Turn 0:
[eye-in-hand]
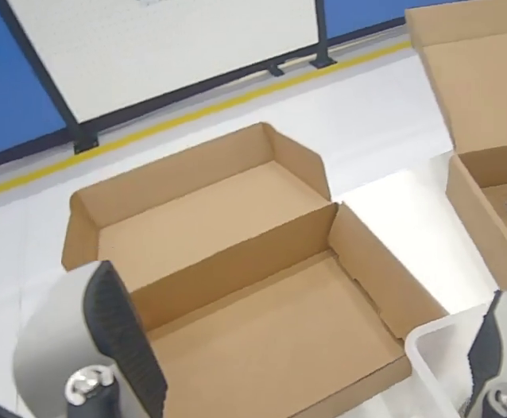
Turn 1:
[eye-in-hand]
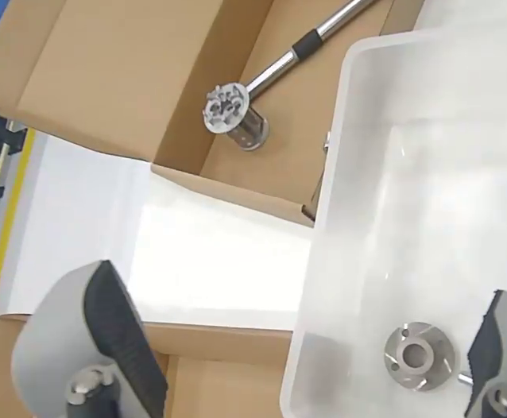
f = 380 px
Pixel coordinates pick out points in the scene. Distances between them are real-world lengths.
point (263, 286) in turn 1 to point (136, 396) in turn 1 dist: 30 centimeters.
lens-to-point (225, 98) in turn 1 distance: 43 centimeters.
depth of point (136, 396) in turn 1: 9 centimeters.
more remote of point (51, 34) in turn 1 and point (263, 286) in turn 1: Point (51, 34) in turn 1.
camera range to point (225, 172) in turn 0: 62 centimeters.
